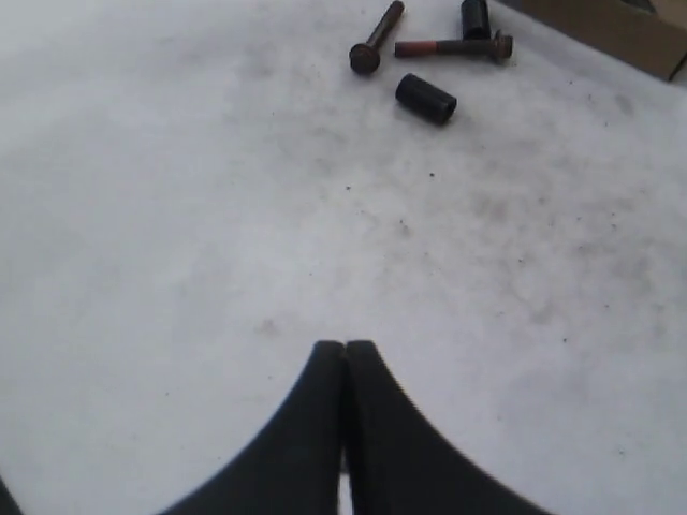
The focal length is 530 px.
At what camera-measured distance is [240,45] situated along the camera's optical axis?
35.6cm

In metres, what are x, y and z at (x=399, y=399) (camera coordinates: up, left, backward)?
(-0.028, -0.010, -0.090)

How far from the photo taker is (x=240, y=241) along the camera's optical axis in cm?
27.6

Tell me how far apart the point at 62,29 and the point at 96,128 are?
3.97 inches

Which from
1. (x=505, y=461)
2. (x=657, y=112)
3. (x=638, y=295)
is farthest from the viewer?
(x=657, y=112)

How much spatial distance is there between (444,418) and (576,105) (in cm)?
21.3

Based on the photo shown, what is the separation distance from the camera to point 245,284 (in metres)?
0.26

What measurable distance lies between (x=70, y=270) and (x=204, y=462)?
0.394ft

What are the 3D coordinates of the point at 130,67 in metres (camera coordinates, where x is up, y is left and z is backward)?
(0.109, 0.138, -0.345)

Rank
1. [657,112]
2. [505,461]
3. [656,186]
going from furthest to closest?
1. [657,112]
2. [656,186]
3. [505,461]

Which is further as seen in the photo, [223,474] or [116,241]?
[116,241]

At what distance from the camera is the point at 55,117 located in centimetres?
32.1

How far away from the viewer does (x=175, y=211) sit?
11.24 inches

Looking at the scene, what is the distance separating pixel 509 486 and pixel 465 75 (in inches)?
9.51

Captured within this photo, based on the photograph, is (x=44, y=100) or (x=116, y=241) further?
(x=44, y=100)

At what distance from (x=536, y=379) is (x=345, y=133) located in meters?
0.17

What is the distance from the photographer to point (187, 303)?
25.8cm

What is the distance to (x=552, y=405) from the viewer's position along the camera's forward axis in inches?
9.09

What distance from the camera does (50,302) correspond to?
0.847 ft

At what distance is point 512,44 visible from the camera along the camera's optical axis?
0.34 metres

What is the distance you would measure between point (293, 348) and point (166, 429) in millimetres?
63

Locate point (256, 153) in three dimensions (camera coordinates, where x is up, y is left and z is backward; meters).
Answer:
(0.047, 0.050, -0.307)

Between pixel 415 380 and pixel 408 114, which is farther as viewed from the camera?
pixel 408 114
